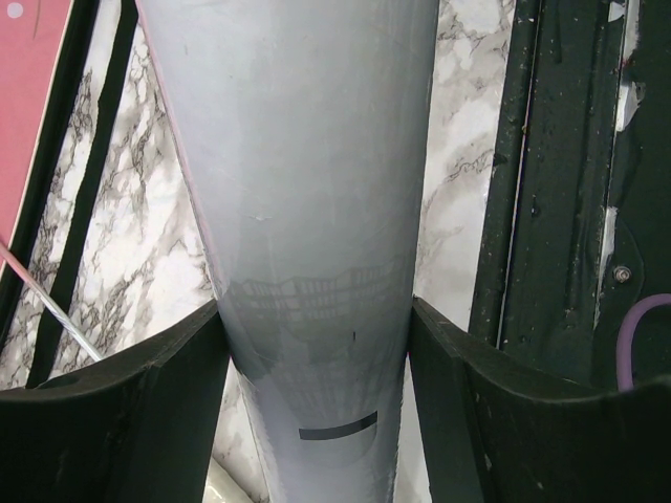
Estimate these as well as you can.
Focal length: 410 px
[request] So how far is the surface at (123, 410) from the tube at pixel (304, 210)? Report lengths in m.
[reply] ~0.052 meters.
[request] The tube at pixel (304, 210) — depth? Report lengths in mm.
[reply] ~90 millimeters.
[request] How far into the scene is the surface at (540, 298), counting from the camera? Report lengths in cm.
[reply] ~30.8 centimeters.
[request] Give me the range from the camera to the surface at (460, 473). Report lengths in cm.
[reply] ~8.4 centimeters.
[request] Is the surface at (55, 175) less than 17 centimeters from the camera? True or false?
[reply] False.
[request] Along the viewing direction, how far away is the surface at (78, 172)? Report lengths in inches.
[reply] ~15.0 inches.
